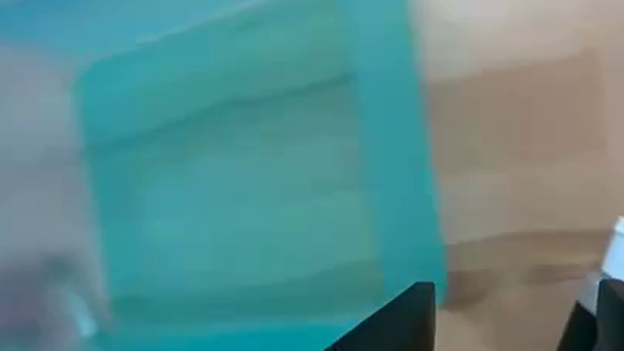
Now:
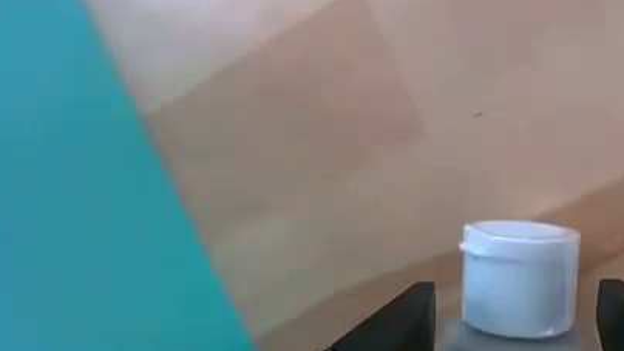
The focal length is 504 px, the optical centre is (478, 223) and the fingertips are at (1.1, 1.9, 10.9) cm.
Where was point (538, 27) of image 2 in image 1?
out of view
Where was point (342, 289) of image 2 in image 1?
[518, 232]
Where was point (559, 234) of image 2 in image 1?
out of view
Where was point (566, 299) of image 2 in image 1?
out of view
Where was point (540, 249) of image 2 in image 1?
out of view
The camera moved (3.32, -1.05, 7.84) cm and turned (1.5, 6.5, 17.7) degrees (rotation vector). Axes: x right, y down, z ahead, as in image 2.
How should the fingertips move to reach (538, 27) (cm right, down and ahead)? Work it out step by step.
Same point in image 1: out of view, so can't triangulate
Depth: about 12.7 cm
Right of the camera = (x - centre x) * depth / focal length = (538 - 478) * 12.7 / 504 = 1.5 cm
Down from the camera = (y - centre y) * depth / focal length = (27 - 223) * 12.7 / 504 = -4.9 cm
From the fingertips = (right, down, depth) - fingertips = (1.5, -4.9, 12.7) - (1.1, 1.9, 10.9) = (0.4, -6.8, 1.8) cm
Would closing now pinch that exact spot? no
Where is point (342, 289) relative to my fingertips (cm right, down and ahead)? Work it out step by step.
Same point in image 1: (518, 232)
Lens distortion: small
With the camera's turn undone = (518, 232) rotated by (-1.5, -6.5, -17.7) degrees = (465, 241)
Disparity in x = 465 - 342 = 123 px
Pixels from centre = 465 - 478 = -13 px
Depth = (focal length * move right - pixels from centre * move ahead) / disparity = (504 * 3.32 - (-13) * 7.84) / 123 = (1673.28 - (-101.92)) / 123 = 1775.2 / 123 = 14.4 cm
Right of the camera = (x - centre x) * depth / focal length = (342 - 478) * 14.4 / 504 = -3.9 cm
Down from the camera = (y - centre y) * depth / focal length = (289 - 223) * 14.4 / 504 = 1.9 cm
From the fingertips = (right, down, depth) - fingertips = (-3.9, 1.9, 14.4) - (1.1, 1.9, 10.9) = (-5.0, 0.0, 3.5) cm
Would closing now pinch that exact spot? no
